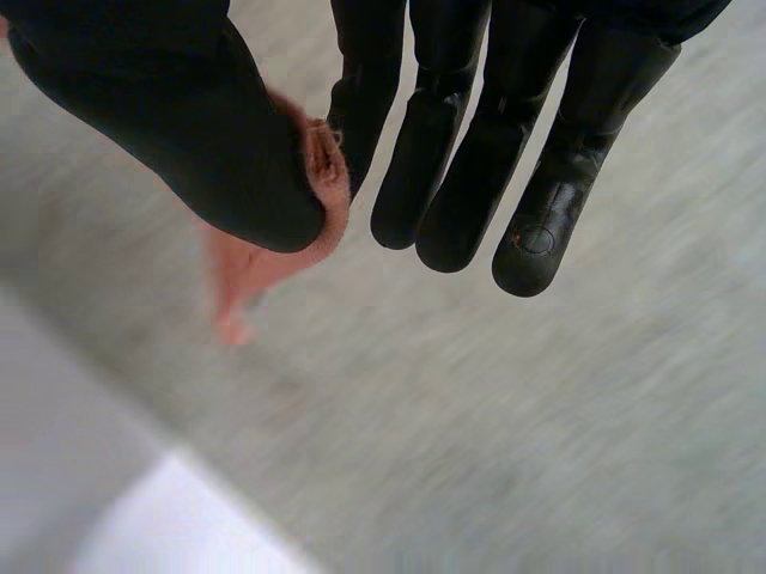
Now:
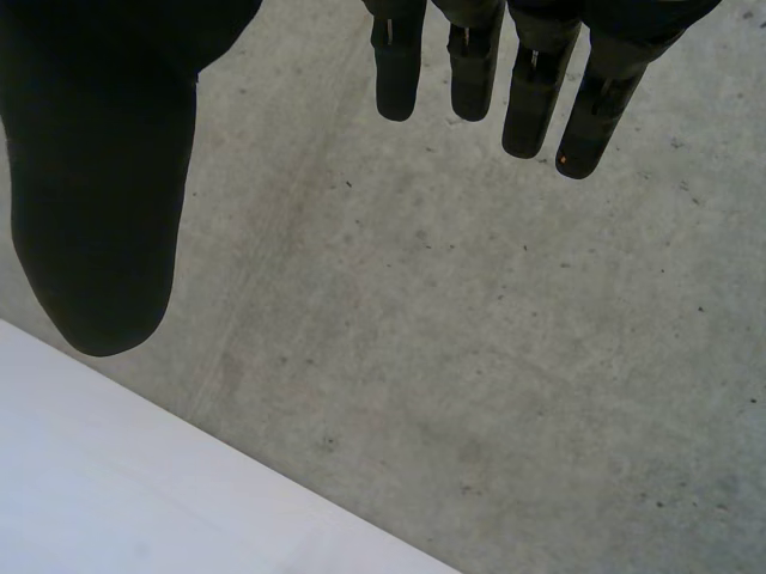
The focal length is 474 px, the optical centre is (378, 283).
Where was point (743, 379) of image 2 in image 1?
[560, 391]
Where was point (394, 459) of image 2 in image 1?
[206, 368]
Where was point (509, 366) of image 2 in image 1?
[355, 311]
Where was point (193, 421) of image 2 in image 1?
out of view
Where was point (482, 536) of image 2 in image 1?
[272, 467]
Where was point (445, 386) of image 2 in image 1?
[284, 311]
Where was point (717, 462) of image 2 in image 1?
[509, 457]
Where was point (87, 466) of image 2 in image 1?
out of view
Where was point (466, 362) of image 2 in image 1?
[313, 294]
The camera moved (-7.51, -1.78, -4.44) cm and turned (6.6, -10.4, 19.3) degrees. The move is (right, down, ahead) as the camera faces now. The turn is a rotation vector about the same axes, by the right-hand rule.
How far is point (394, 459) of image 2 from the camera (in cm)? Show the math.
Match in image 1: (206, 368)
Lens distortion: small
Corrected for the turn = (206, 368) rotated by (-6.6, 10.4, -19.3) degrees = (339, 458)
Shift in x = 339 - 394 = -55 px
Pixels from centre = 339 - 378 = -39 px
Depth = (focal length · move right - pixels from centre · move ahead) / shift = (474 · (-7.51) - (-39) · (-4.44)) / (-55) = (-3559.74 - 173.16) / (-55) = -3732.9 / (-55) = 67.9 cm
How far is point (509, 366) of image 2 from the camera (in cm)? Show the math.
Match in image 1: (355, 311)
Lens distortion: small
Corrected for the turn = (355, 311) rotated by (-6.6, 10.4, -19.3) degrees = (460, 358)
Shift in x = 460 - 509 = -49 px
Pixels from centre = 460 - 378 = 82 px
Depth = (focal length · move right - pixels from centre · move ahead) / shift = (474 · (-7.51) - 82 · (-4.44)) / (-49) = (-3559.74 - (-364.08)) / (-49) = -3195.66 / (-49) = 65.2 cm
